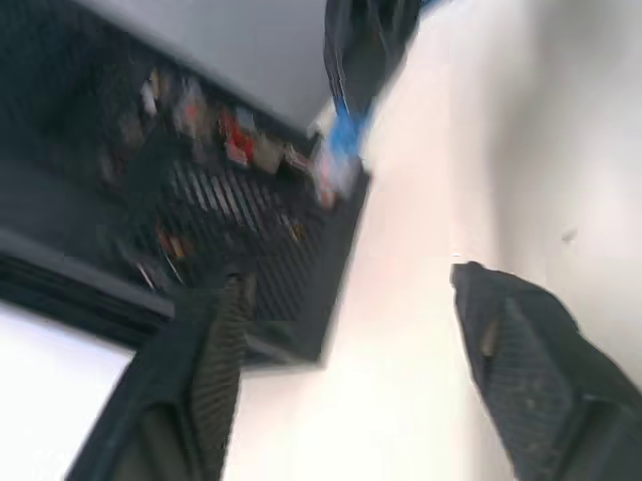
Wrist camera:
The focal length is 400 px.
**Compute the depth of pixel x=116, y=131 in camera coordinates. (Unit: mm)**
269 mm

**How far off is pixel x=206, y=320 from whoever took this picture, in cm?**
7.5 cm

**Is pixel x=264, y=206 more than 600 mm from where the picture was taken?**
no

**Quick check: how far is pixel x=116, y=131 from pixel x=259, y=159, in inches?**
4.0 in

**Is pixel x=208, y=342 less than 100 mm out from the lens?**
yes

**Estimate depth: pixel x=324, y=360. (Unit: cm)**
27.8 cm

